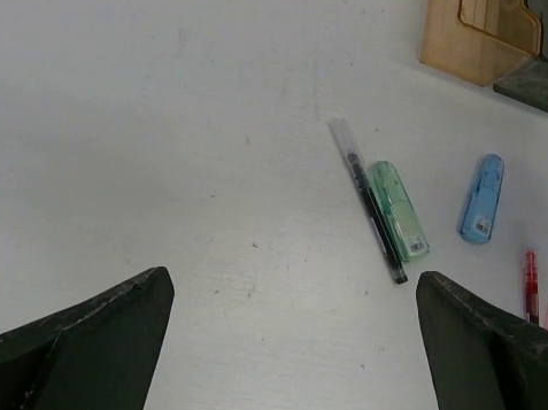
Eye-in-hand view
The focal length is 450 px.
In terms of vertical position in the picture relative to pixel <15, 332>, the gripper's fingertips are further up.
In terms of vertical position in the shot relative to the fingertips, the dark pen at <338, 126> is further up.
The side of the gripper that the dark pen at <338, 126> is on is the right.
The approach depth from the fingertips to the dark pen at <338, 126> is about 8.6 in.
